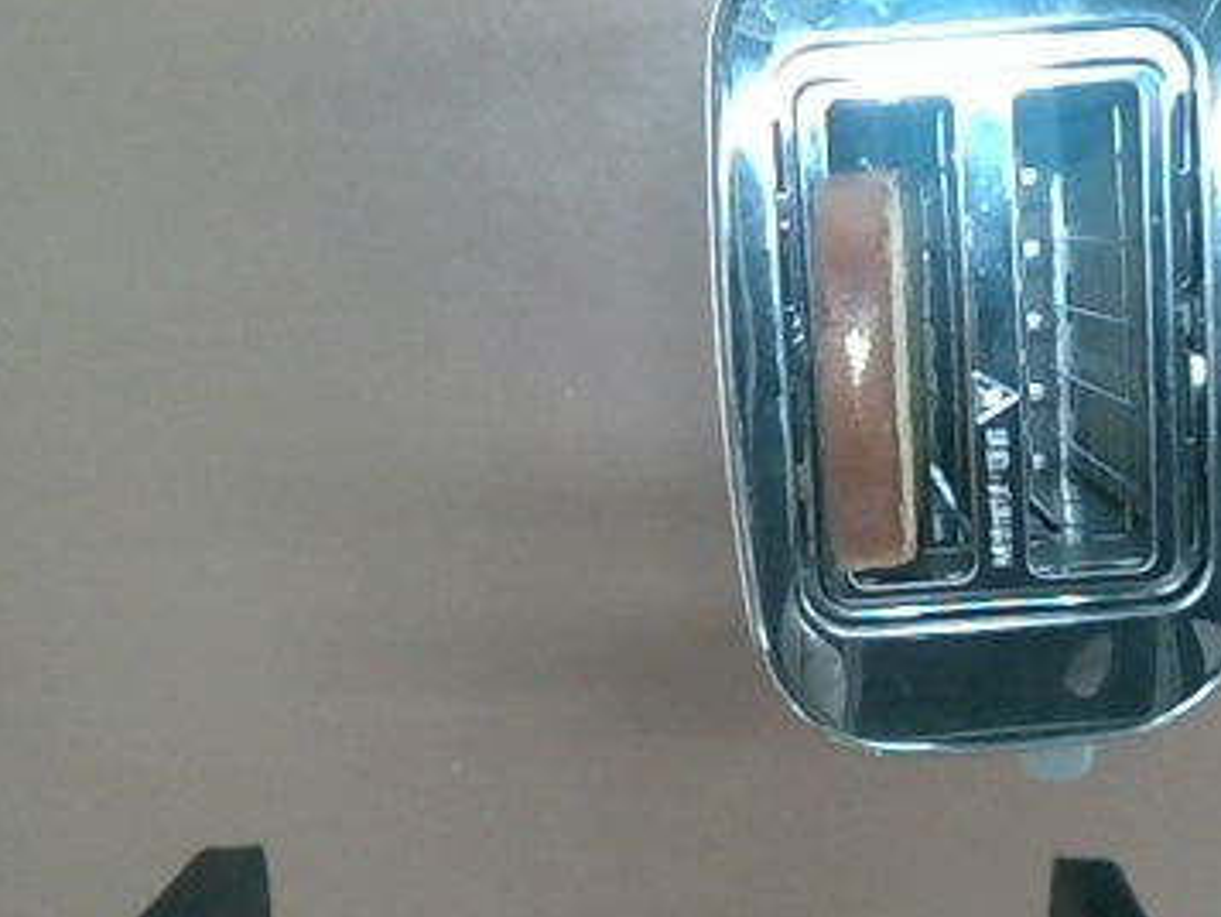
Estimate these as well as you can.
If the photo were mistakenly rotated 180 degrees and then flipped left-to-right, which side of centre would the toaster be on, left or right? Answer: right
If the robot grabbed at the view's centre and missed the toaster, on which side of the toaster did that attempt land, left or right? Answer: left
